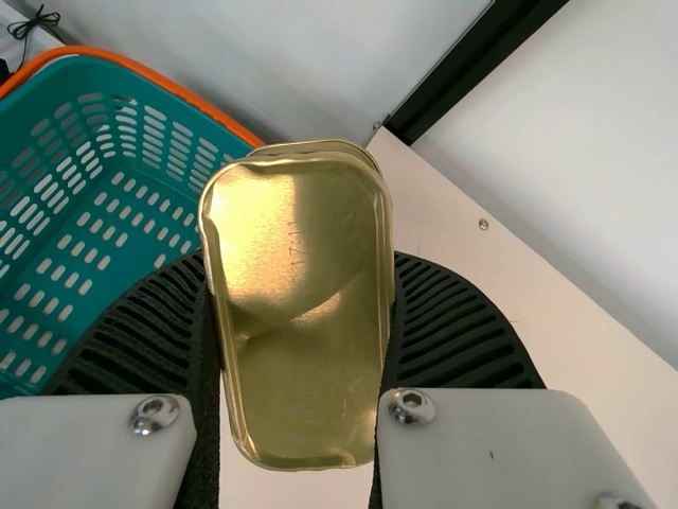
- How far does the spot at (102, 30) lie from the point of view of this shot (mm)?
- 671mm
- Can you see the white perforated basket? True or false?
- False
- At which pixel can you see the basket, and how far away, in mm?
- (122, 224), 561mm
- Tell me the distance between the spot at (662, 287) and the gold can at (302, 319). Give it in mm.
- 617mm
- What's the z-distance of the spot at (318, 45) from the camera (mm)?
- 498mm
